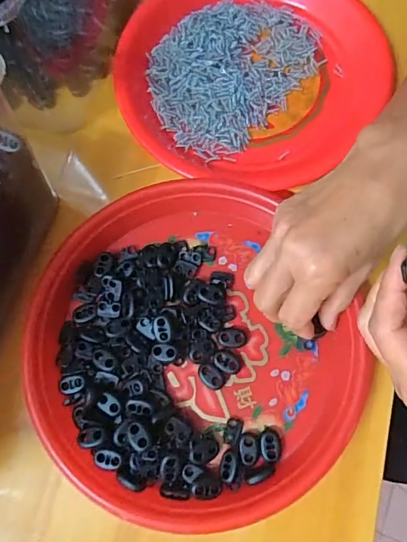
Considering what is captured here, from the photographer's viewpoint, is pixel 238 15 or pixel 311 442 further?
pixel 238 15

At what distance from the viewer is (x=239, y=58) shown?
1.263 feet

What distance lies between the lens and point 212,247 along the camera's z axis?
1.124 ft

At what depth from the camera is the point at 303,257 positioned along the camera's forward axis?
24.6 cm

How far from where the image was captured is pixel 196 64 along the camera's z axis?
0.380m

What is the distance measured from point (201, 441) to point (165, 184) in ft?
0.626

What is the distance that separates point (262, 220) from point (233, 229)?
25 millimetres

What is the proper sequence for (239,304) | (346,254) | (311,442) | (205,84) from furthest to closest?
(205,84)
(239,304)
(311,442)
(346,254)

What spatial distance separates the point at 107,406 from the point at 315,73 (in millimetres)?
329

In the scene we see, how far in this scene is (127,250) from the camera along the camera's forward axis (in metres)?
0.345

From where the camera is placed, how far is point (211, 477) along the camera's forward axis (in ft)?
0.970

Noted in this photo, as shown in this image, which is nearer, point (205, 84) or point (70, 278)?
point (70, 278)

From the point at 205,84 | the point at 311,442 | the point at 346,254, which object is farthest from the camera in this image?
the point at 205,84

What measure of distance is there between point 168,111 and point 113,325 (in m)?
0.191

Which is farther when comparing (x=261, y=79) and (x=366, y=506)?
(x=261, y=79)

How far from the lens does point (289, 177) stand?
33.9 cm

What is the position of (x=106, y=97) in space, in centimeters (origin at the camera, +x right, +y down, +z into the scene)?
(-8.8, -15.8, 39.6)

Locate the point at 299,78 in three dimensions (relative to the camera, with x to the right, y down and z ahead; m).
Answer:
(0.086, -0.172, 0.378)

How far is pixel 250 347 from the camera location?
32.0 cm

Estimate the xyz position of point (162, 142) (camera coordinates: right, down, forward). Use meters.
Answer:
(-0.034, -0.109, 0.364)

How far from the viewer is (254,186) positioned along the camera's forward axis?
1.099 feet

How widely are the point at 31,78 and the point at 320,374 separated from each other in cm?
34.4

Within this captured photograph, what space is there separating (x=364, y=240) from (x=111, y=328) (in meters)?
0.190
